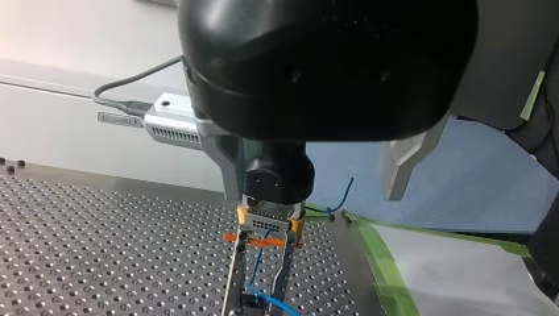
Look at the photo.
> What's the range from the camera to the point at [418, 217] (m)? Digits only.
0.752
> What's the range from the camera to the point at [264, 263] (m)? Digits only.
0.490
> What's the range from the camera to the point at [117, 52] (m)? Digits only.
1.218
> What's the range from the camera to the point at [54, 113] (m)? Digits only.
1.052
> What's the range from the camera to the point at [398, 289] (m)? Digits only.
0.496
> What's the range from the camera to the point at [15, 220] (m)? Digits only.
0.476
